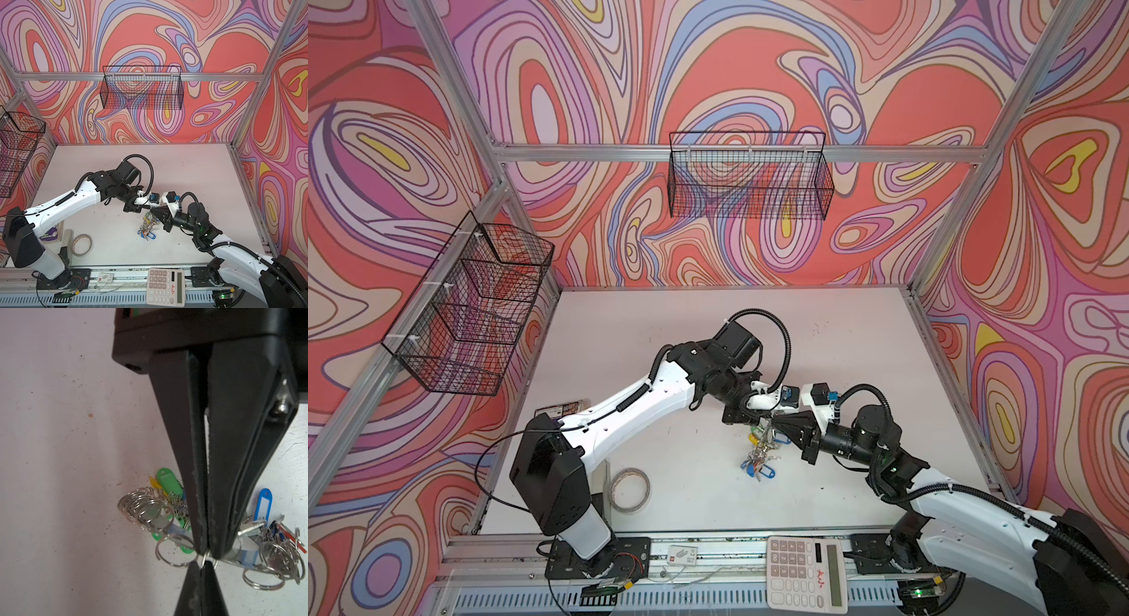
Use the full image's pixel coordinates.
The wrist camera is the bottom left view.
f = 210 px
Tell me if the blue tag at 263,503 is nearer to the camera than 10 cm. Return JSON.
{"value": false}
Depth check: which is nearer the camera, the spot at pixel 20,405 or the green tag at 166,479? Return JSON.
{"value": "green tag at 166,479"}
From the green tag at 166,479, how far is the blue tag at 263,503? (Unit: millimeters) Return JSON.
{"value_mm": 127}
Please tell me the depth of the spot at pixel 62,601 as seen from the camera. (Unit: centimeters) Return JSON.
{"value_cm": 32.2}
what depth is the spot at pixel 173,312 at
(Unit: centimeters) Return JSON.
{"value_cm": 7.5}
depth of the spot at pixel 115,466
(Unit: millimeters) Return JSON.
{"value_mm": 320}
